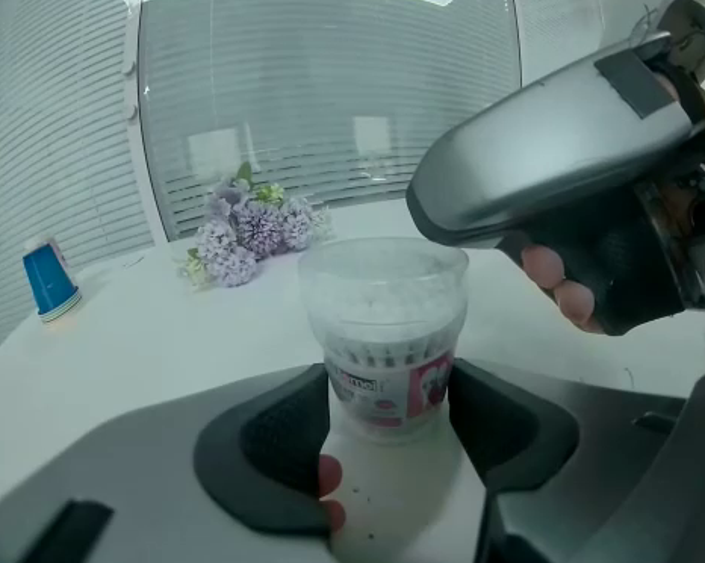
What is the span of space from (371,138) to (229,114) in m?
0.316

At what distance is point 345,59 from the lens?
14.46 inches

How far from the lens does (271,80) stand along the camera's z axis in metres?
0.358

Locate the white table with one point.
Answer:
(123, 326)

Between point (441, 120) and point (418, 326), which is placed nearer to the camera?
point (418, 326)

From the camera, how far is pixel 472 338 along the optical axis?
14.1 centimetres

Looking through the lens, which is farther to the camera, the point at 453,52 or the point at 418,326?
the point at 453,52

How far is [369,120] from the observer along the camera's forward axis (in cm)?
44.9

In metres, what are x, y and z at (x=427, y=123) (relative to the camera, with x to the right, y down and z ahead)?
(0.186, -0.406, 0.484)

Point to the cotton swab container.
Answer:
[383, 356]

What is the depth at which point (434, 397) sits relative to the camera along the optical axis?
0.089 m

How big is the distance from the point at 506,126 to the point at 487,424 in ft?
0.281

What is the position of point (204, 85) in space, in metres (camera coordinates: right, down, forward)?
(-0.310, -0.375, 0.325)

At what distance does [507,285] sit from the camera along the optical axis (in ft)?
0.593

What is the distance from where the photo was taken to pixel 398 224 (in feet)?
1.161

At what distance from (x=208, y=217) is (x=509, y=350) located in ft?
1.030

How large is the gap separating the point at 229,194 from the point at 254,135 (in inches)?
10.06

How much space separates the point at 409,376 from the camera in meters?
0.075

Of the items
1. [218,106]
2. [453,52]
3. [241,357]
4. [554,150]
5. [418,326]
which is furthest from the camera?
[453,52]
